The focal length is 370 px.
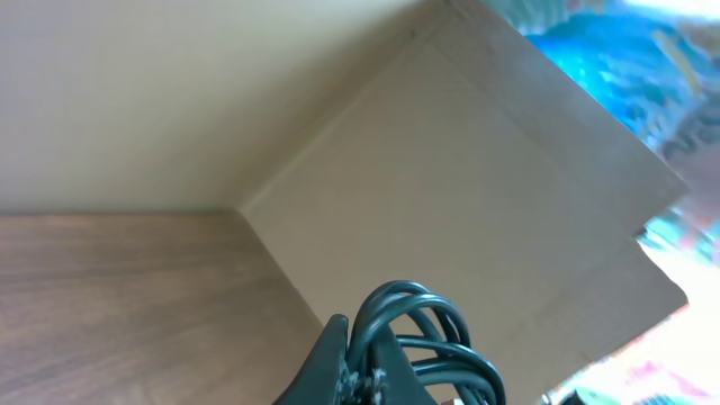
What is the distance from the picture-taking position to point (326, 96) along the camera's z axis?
0.840 m

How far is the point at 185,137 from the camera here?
63.2 centimetres

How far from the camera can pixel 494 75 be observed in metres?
0.812

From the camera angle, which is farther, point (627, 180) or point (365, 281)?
point (365, 281)

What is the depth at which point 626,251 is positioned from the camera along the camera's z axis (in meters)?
0.726

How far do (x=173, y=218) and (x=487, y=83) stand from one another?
0.742 m

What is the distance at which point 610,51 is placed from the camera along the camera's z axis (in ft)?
7.269

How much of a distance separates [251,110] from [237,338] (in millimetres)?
424

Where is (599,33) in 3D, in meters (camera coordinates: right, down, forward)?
(1.478, -1.055, 2.234)

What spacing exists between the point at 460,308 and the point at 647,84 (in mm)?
2210

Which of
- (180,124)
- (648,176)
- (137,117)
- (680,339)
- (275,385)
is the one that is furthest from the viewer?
(680,339)

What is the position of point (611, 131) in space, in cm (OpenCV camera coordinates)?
(51.4, -14.8, 74.0)

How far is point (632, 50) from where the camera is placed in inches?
85.88

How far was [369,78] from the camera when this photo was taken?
88.4 centimetres

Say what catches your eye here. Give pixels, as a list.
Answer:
- thin dark-green looped cables (423, 325)

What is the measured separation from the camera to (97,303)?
503 mm

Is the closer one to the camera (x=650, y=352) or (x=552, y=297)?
(x=552, y=297)

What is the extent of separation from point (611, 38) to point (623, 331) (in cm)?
220.6
